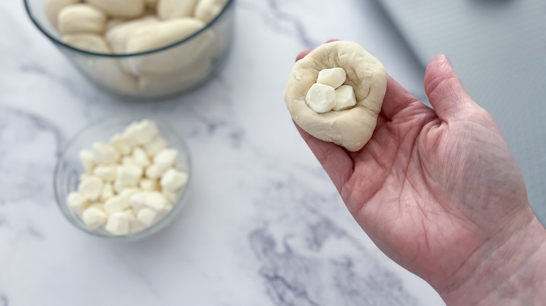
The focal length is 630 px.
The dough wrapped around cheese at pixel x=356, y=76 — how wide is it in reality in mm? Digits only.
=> 64
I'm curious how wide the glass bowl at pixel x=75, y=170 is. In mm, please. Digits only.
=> 109
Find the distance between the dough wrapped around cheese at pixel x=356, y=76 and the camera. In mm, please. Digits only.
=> 407
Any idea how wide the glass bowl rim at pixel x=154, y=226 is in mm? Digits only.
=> 106
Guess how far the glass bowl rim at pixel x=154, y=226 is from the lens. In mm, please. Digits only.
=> 450
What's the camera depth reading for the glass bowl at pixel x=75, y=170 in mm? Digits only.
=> 494
